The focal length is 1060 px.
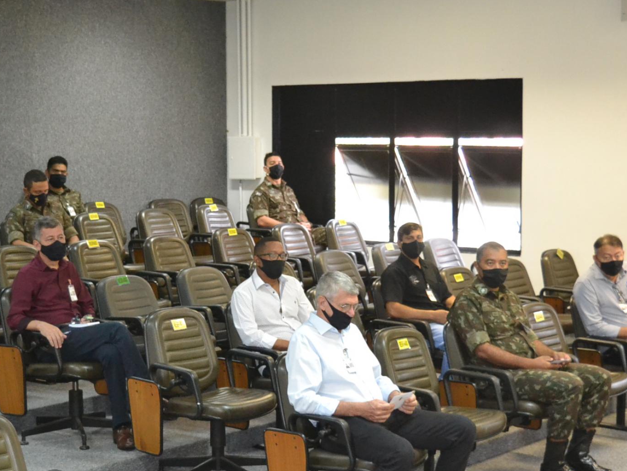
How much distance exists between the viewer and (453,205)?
9947mm

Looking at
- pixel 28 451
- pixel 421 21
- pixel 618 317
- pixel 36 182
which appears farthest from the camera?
pixel 421 21

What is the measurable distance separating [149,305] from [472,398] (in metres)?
2.03

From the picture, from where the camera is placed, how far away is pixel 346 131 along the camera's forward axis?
418 inches

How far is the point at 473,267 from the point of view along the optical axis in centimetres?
848

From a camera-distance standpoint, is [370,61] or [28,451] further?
[370,61]

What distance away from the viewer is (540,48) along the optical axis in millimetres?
9149

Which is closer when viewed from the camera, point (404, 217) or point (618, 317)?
point (618, 317)

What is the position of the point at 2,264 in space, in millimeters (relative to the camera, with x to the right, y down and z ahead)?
(-1985, 184, 6758)

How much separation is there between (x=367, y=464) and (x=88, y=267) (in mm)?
3299

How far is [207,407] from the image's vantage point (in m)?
5.14

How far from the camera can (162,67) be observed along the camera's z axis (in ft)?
35.4

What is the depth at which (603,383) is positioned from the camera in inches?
229

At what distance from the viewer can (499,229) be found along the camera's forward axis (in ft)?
31.9

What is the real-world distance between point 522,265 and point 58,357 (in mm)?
3996

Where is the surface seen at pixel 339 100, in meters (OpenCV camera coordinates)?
(0.26, -1.34, 10.64)

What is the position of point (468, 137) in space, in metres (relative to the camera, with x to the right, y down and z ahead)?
(1.41, -0.89, 9.76)

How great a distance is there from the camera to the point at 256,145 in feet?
36.5

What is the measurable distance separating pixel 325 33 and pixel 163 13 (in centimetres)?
164

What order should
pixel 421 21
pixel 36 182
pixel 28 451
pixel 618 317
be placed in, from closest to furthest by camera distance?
pixel 28 451 < pixel 618 317 < pixel 36 182 < pixel 421 21

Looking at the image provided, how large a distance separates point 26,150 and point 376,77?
3355mm

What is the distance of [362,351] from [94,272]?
294 centimetres
